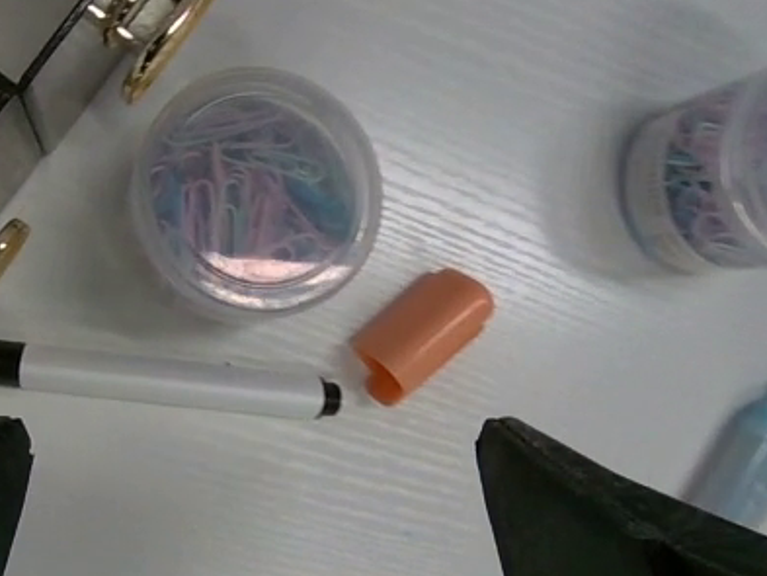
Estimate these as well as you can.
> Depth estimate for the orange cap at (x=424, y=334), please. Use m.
0.222
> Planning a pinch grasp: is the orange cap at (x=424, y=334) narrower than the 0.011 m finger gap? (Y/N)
N.
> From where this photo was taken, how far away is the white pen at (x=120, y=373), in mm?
216
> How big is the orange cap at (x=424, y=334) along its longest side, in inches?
1.7
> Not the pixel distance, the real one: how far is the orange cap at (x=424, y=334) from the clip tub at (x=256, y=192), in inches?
2.7
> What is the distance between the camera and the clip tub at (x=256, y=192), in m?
0.186
